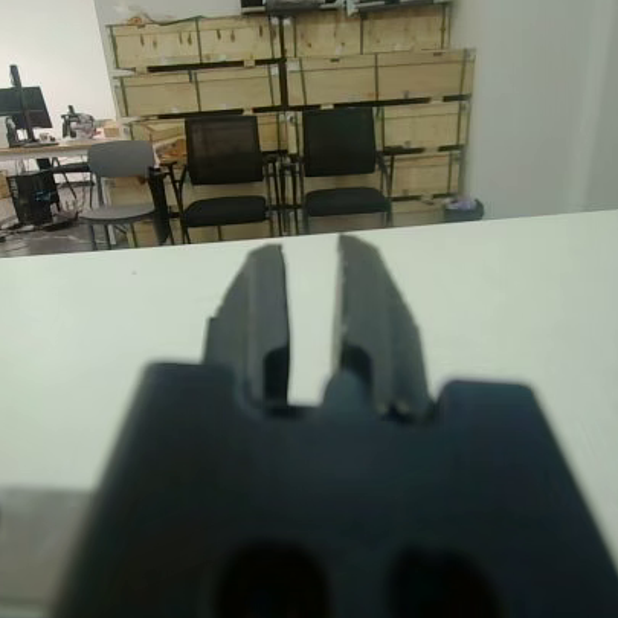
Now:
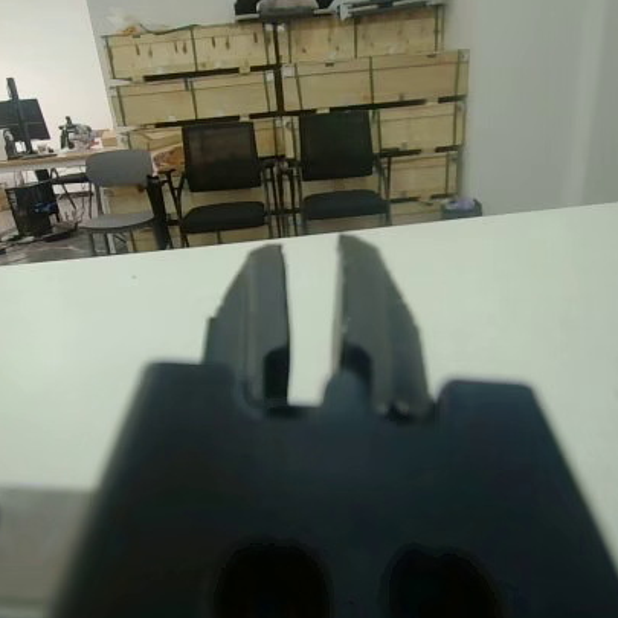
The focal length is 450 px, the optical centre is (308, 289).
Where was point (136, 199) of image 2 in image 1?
[137, 190]
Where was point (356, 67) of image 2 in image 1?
[361, 64]
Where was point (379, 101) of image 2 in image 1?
[383, 98]
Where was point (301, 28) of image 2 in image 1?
[307, 22]
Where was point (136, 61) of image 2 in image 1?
[140, 52]
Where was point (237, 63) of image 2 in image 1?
[242, 56]
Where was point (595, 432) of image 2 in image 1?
[592, 444]
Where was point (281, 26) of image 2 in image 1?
[287, 20]
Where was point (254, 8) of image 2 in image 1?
[260, 1]
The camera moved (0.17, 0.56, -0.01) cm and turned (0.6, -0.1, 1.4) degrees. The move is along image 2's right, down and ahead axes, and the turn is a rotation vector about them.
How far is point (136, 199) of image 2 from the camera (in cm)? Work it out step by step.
Match in image 1: (137, 190)
Lens distortion: small
Without the rotation = (137, 190) rotated by (-0.6, 0.1, -1.4) degrees = (136, 199)
Shift in x = 136 - 136 = 0 px, too small to triangulate
Depth by eye ≈ 247.5 cm
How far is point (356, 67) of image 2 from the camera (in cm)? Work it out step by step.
Match in image 1: (361, 64)
Lens distortion: small
Without the rotation = (361, 64) rotated by (-0.6, 0.1, -1.4) degrees = (356, 69)
Shift in y = 69 - 67 = 2 px, too small to triangulate
Depth by eye ≈ 260.3 cm
